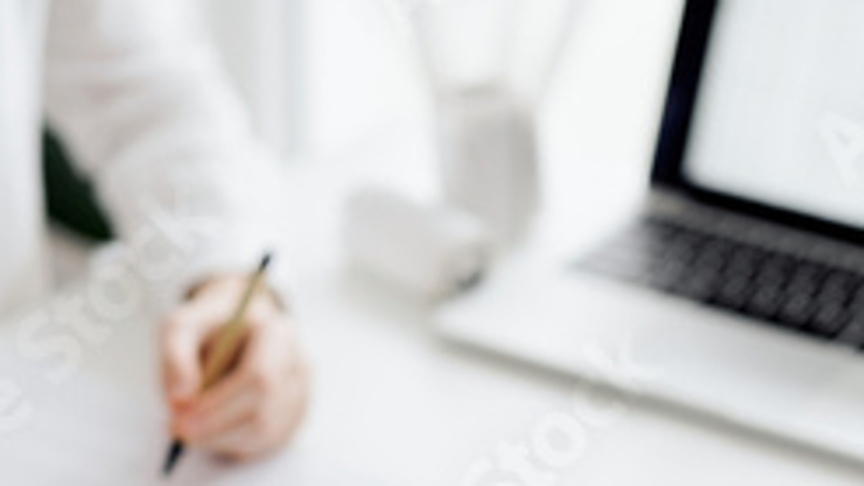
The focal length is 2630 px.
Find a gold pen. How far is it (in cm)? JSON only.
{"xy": [225, 351], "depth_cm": 131.2}
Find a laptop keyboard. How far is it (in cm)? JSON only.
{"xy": [813, 295], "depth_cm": 142.4}
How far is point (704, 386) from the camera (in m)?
1.355
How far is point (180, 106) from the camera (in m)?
1.462
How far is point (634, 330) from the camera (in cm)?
140.5
